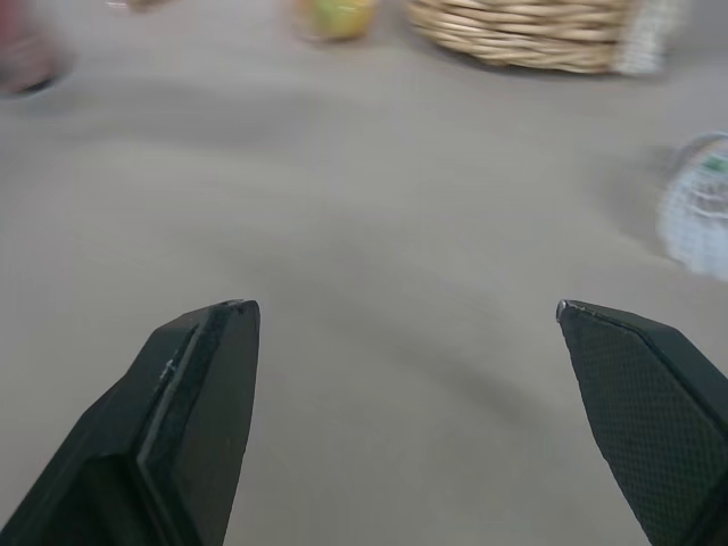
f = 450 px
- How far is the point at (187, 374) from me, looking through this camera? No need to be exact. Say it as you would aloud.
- Six centimetres.
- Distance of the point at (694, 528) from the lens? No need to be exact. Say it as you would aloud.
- Six centimetres.
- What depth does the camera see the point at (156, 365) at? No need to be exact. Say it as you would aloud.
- Six centimetres.
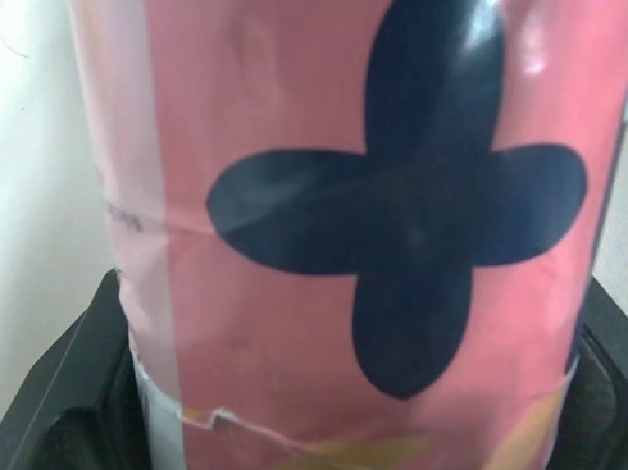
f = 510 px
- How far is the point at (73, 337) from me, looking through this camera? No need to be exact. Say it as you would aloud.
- Six centimetres.
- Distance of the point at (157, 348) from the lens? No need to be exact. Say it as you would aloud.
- Six centimetres.
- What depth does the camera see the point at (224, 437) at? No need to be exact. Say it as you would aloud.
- Six centimetres.
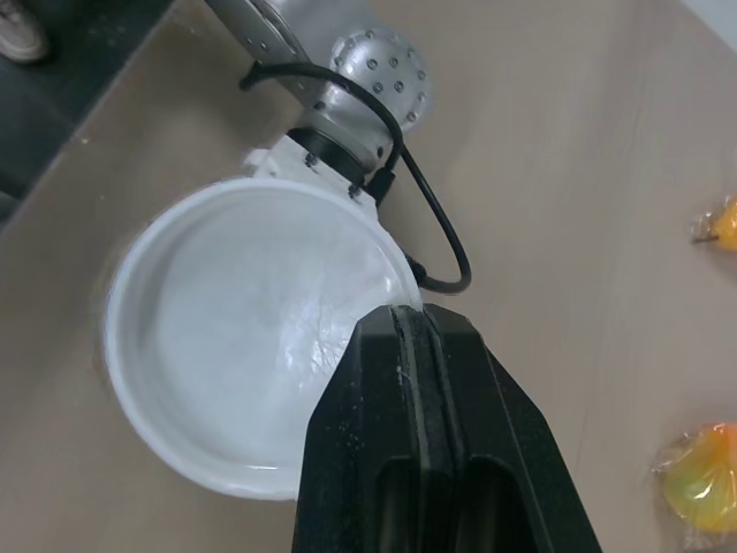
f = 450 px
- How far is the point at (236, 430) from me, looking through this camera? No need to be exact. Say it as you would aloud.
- Ten centimetres.
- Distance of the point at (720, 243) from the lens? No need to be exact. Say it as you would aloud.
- Forty-six centimetres.
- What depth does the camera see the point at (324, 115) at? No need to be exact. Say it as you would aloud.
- Twenty-one centimetres.
